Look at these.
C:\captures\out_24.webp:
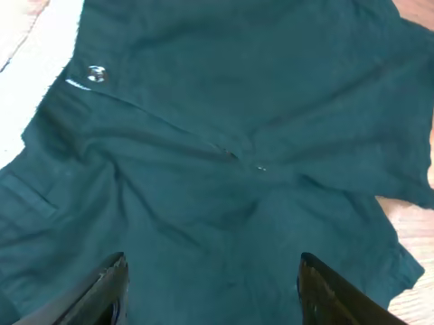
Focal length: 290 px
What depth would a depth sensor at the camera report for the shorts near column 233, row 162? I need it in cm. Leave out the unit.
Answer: 30.5
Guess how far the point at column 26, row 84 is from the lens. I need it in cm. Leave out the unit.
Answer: 23.1
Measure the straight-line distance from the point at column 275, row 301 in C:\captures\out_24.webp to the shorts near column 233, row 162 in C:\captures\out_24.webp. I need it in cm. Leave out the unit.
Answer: 16.5
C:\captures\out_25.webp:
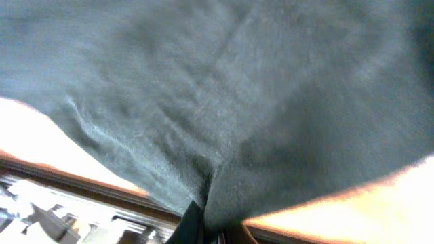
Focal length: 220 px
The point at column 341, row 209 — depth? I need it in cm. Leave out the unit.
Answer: 13.0
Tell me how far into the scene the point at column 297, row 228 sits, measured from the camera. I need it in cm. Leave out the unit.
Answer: 15.7
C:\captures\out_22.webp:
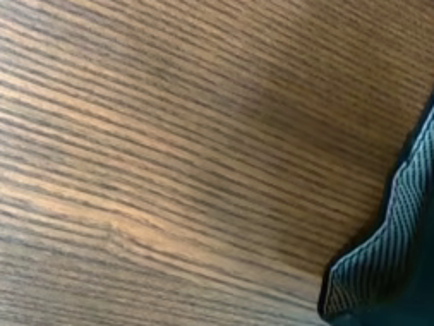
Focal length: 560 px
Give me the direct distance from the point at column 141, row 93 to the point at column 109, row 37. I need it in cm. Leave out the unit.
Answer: 1.6
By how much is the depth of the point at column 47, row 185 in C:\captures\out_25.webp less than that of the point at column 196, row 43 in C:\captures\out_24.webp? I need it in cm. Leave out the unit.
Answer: 8.0
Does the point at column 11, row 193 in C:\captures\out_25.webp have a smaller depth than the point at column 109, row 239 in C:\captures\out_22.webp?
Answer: no
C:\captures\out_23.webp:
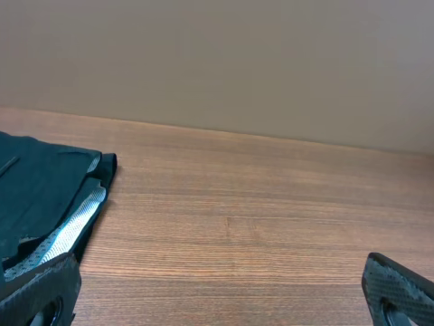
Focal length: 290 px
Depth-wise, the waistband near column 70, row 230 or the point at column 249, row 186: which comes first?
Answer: waistband near column 70, row 230
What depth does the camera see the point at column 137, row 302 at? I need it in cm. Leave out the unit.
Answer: 26.6
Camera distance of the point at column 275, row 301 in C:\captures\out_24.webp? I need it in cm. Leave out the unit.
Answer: 32.8
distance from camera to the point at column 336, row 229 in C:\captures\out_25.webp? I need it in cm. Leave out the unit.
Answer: 14.4
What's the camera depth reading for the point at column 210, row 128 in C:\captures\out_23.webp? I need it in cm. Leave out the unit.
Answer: 62.7
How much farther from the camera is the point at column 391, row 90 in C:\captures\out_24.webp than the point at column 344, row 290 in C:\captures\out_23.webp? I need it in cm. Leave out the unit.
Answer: 9.9
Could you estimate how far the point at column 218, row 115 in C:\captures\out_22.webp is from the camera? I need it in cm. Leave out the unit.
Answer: 15.5
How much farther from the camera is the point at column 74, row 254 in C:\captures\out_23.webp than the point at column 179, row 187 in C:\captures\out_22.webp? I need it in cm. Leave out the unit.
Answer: 13.5
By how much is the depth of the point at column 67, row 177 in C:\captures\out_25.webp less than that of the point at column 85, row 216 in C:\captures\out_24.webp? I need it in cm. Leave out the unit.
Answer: 3.7
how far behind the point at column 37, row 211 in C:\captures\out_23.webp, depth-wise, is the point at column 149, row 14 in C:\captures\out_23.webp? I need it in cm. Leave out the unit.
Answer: 19.3
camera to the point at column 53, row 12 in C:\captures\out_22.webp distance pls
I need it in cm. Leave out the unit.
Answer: 14.1
